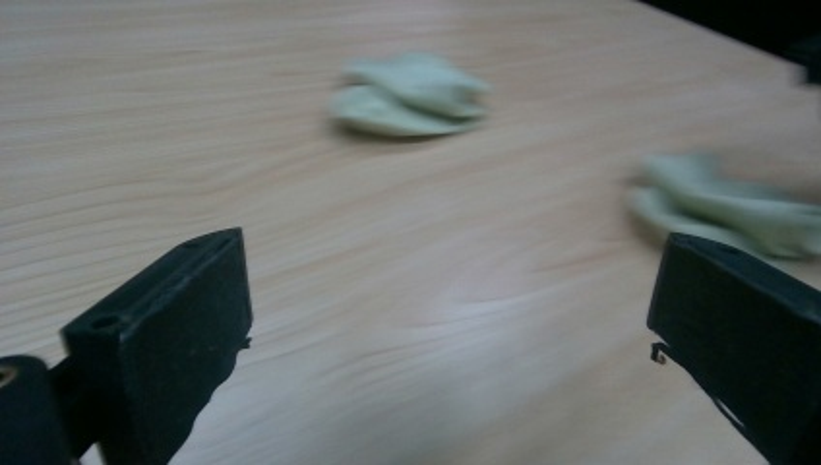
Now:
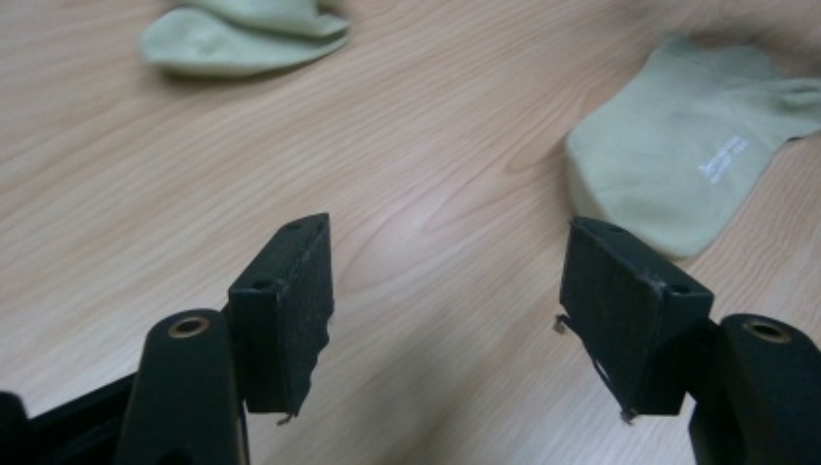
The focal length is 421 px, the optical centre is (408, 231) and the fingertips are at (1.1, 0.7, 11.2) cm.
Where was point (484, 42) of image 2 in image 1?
[589, 141]
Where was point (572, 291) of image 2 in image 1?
[670, 316]
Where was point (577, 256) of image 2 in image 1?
[680, 277]
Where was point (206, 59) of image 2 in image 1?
[375, 120]
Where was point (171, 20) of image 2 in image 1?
[355, 91]
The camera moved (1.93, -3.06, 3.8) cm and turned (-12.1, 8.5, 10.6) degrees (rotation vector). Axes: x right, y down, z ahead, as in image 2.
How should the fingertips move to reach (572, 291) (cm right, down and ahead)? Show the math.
Match in image 1: (670, 316)
Lens distortion: small
Corrected for the turn = (670, 316) rotated by (12.1, -8.5, -10.6) degrees = (591, 184)
Parallax in y = 184 - 291 = -107 px
Pixels from centre = 184 - 231 = -47 px
Depth = (focal length * move down - pixels from centre * move ahead) / parallax = (421 * (-3.06) - (-47) * 3.8) / (-107) = (-1288.26 - (-178.6)) / (-107) = -1109.66 / (-107) = 10.4 cm
Right of the camera = (x - centre x) * depth / focal length = (572 - 408) * 10.4 / 421 = 4.1 cm
Down from the camera = (y - centre y) * depth / focal length = (291 - 231) * 10.4 / 421 = 1.5 cm
From the fingertips = (right, down, depth) - fingertips = (4.1, 1.5, 10.4) - (1.1, 0.7, 11.2) = (3.0, 0.8, -0.8) cm
Between the fingers? maybe
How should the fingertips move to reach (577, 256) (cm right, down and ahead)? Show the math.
Match in image 1: (680, 277)
Lens distortion: small
Corrected for the turn = (680, 277) rotated by (12.1, -8.5, -10.6) degrees = (597, 146)
Parallax in y = 146 - 256 = -110 px
Pixels from centre = 146 - 231 = -85 px
Depth = (focal length * move down - pixels from centre * move ahead) / parallax = (421 * (-3.06) - (-85) * 3.8) / (-110) = (-1288.26 - (-323)) / (-110) = -965.26 / (-110) = 8.8 cm
Right of the camera = (x - centre x) * depth / focal length = (577 - 408) * 8.8 / 421 = 3.5 cm
Down from the camera = (y - centre y) * depth / focal length = (256 - 231) * 8.8 / 421 = 0.5 cm
From the fingertips = (right, down, depth) - fingertips = (3.5, 0.5, 8.8) - (1.1, 0.7, 11.2) = (2.4, -0.2, -2.4) cm
Between the fingers? maybe
